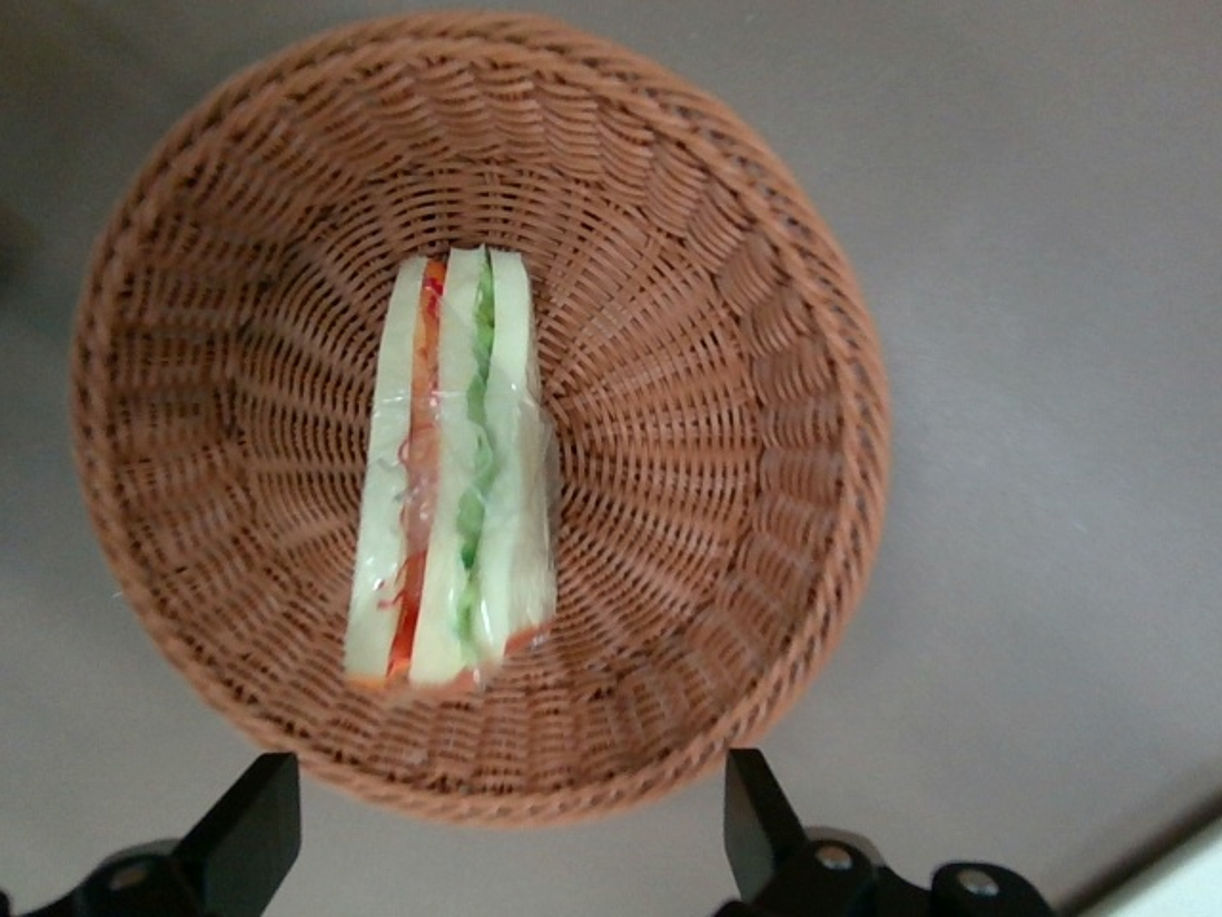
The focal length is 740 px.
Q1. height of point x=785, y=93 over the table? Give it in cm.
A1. It's 0.0 cm up.

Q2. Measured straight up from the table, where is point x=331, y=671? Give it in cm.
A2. It's 2.9 cm up.

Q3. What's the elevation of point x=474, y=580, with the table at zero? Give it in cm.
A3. It's 11.4 cm up.

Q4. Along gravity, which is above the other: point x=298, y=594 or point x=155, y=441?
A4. It's point x=155, y=441.

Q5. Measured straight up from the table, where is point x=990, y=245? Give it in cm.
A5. Its height is 0.0 cm.

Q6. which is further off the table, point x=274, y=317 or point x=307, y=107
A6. It's point x=307, y=107.

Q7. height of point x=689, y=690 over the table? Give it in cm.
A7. Its height is 3.8 cm.

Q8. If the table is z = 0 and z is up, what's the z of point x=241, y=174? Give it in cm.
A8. It's 4.3 cm up.

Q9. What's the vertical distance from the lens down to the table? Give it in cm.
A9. The camera is at 30.2 cm.

